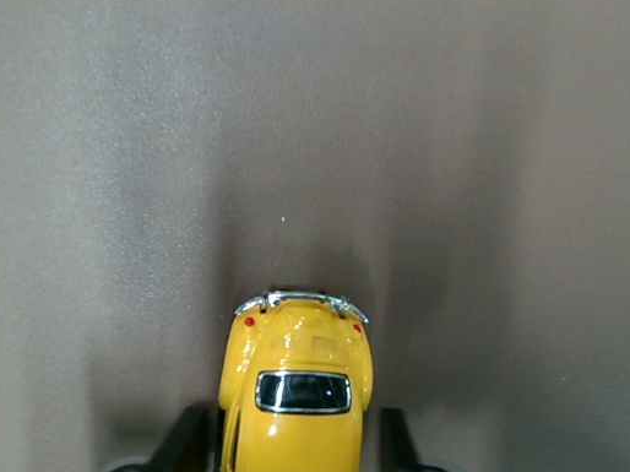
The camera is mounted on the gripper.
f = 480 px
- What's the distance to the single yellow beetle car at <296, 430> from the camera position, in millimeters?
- 119 mm
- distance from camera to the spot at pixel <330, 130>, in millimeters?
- 148 mm
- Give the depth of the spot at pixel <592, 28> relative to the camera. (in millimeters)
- 157 mm
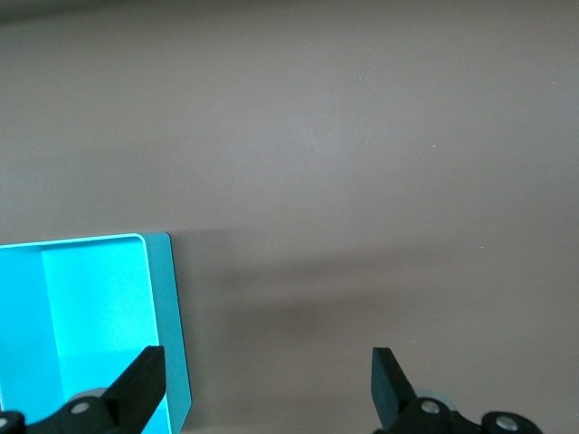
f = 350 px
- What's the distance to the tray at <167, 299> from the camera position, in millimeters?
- 524 mm
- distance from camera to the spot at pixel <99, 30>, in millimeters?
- 539 mm
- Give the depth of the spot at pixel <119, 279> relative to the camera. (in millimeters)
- 569 mm
